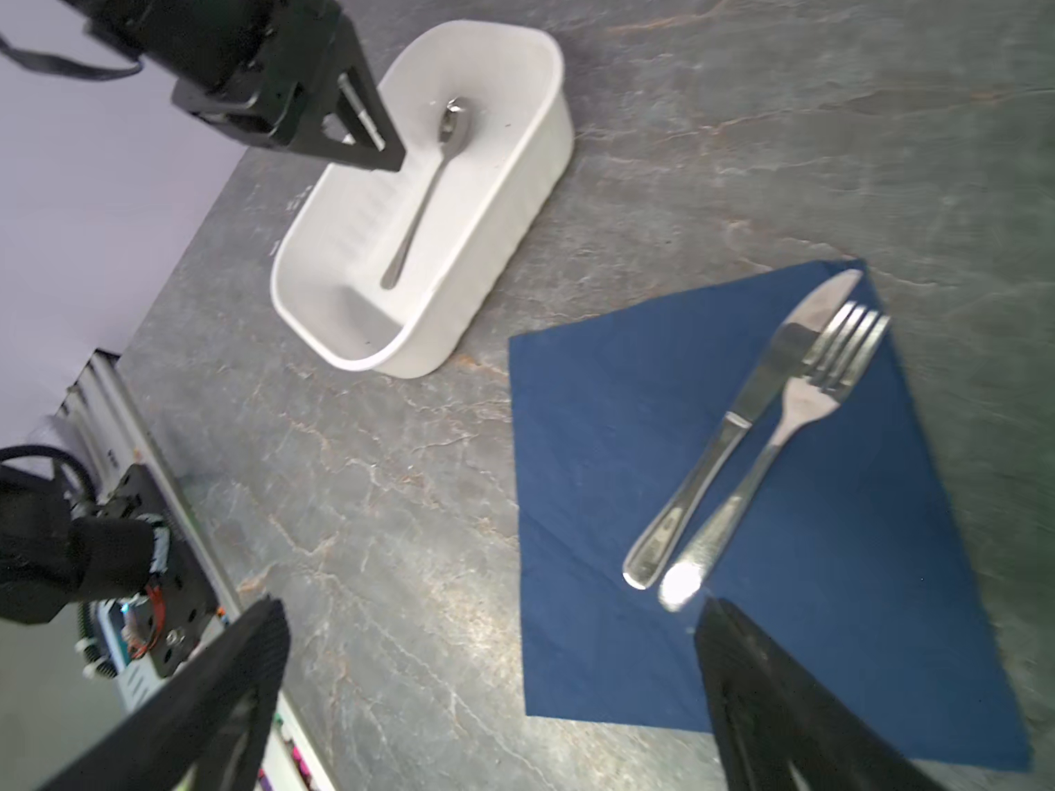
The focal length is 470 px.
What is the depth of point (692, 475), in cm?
24.5
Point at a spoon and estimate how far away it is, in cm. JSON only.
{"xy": [457, 119], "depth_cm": 39.4}
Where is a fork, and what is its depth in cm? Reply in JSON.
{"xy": [836, 362], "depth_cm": 23.2}
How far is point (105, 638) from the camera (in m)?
0.427
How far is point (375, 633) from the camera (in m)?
0.306
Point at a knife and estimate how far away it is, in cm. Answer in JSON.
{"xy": [780, 362], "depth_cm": 24.3}
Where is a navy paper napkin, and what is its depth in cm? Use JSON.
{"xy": [845, 567], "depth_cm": 20.7}
